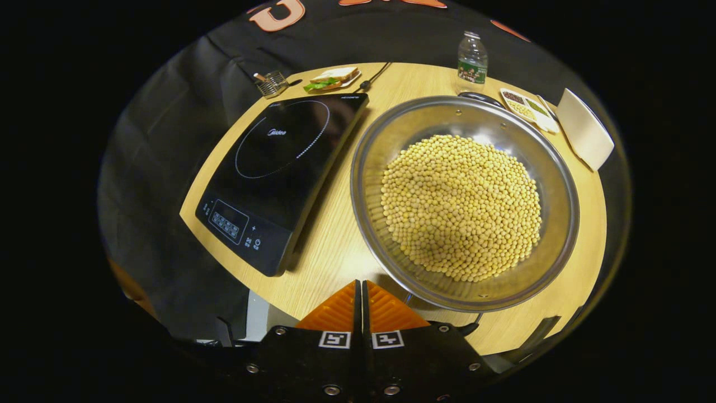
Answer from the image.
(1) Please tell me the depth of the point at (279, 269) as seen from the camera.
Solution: 6.8 inches
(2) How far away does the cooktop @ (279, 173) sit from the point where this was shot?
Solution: 8.7 inches
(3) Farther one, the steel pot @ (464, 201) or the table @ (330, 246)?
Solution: the table
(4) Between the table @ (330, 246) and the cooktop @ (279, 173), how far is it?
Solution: 5.1 inches
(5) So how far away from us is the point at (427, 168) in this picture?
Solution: 8.1 inches
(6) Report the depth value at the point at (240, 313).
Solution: 39.1 inches
